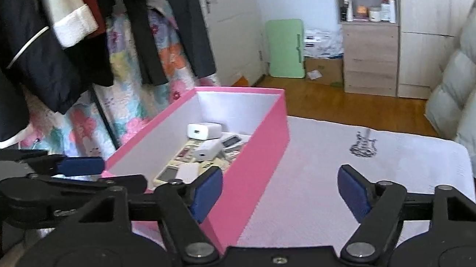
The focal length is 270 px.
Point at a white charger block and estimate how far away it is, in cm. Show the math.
Location: (204, 131)
Edge pixels: (187, 131), (221, 131)
Size in the image = 221 − 187 = 34 px
Physical size ≈ 7.3 cm
Distance = focal length × physical size / size in the image = 270 × 7.3 / 34 = 58.0 cm
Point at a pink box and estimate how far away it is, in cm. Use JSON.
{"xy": [255, 113], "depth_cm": 54.6}
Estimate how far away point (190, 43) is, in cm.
108.9
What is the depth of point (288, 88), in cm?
259.0
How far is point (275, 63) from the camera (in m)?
2.844
